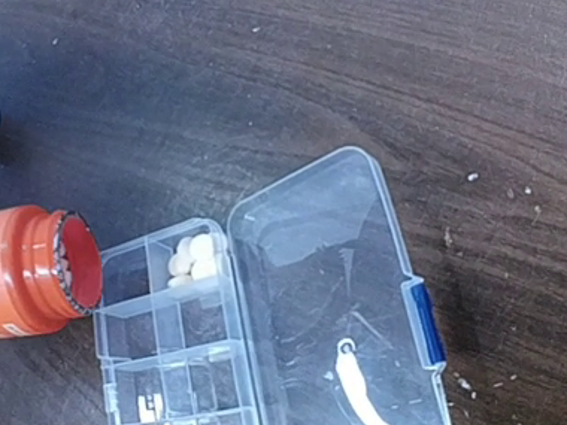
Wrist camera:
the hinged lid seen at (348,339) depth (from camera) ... 18.1 centimetres
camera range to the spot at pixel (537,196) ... 16.9 centimetres
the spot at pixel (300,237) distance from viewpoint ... 20.1 centimetres
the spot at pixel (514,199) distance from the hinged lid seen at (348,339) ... 8.0 centimetres
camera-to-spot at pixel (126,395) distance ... 20.3 centimetres
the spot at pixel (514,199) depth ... 17.2 centimetres
